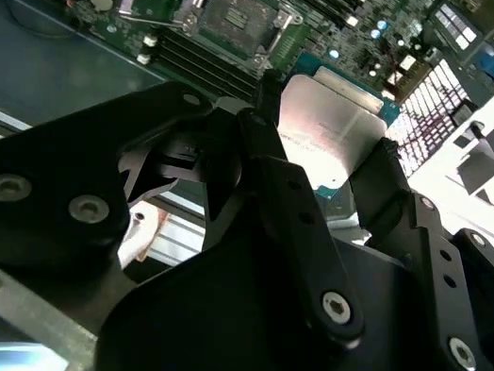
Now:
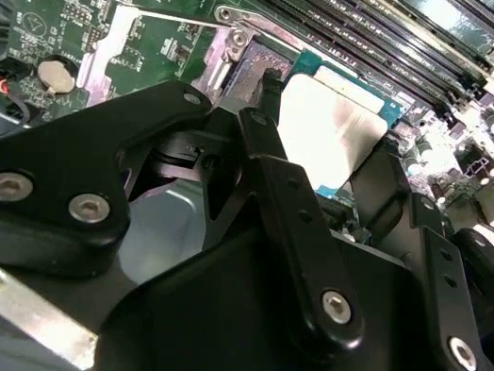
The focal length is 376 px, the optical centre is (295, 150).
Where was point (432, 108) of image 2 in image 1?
[333, 20]
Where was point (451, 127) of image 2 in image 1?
[341, 30]
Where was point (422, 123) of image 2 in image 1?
[330, 33]
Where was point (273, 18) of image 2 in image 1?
out of view
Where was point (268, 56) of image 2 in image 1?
out of view
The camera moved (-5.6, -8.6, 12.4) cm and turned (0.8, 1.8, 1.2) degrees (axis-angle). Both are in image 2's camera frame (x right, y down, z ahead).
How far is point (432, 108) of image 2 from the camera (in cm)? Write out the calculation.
Match in image 1: (333, 20)
Lens distortion: small
Corrected for the turn = (333, 20) rotated by (-0.8, -1.8, -1.2) degrees = (318, 26)
Parallax in x = 318 − 432 = -114 px
Pixels from centre = 318 − 295 = 23 px
Depth = (focal length × move right − pixels from centre × move ahead) ÷ parallax = (376 × (-5.6) − 23 × 12.4) ÷ (-114) = (-2105.6 − 285.2) ÷ (-114) = -2390.8 ÷ (-114) = 21.0 cm
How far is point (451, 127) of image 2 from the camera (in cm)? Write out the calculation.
Match in image 1: (341, 30)
Lens distortion: small
Corrected for the turn = (341, 30) rotated by (-0.8, -1.8, -1.2) degrees = (326, 35)
Parallax in x = 326 − 451 = -125 px
Pixels from centre = 326 − 295 = 31 px
Depth = (focal length × move right − pixels from centre × move ahead) ÷ parallax = (376 × (-5.6) − 31 × 12.4) ÷ (-125) = (-2105.6 − 384.4) ÷ (-125) = -2490 ÷ (-125) = 19.9 cm
